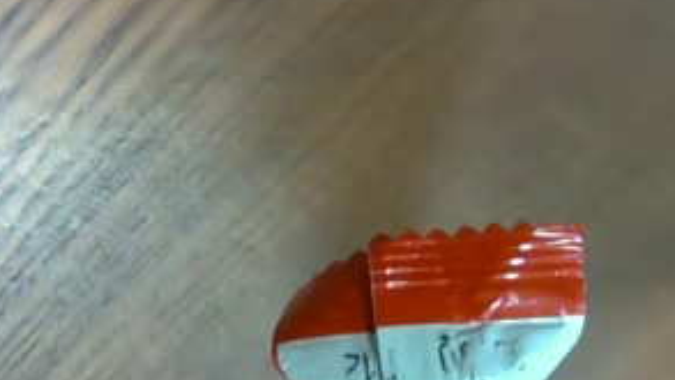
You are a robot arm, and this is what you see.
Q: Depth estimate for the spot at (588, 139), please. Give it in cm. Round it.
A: 10 centimetres
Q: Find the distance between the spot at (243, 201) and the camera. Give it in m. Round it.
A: 0.11 metres
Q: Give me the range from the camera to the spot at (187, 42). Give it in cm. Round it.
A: 10 centimetres
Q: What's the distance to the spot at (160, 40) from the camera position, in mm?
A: 97 millimetres
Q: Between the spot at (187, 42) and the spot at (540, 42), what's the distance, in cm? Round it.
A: 5 centimetres
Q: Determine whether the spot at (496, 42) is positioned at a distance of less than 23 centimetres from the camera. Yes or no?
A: Yes
